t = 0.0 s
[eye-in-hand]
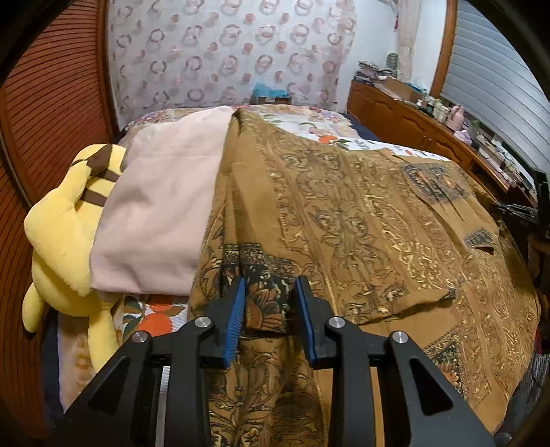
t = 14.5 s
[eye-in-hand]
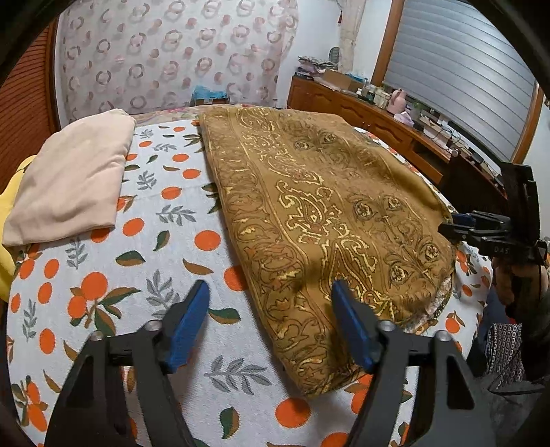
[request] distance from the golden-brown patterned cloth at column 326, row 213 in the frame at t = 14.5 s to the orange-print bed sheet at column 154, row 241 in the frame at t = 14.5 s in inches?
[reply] 5.8 in
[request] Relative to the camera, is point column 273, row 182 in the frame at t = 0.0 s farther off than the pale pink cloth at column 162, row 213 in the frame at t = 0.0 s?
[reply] yes
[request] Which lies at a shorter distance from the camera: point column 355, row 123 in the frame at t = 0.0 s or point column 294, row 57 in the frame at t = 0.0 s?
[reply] point column 355, row 123 in the frame at t = 0.0 s
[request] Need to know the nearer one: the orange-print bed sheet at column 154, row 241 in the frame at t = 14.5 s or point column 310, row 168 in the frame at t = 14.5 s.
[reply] the orange-print bed sheet at column 154, row 241 in the frame at t = 14.5 s
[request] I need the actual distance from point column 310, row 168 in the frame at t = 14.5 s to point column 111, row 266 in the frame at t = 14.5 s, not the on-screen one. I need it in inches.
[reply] 8.8 in
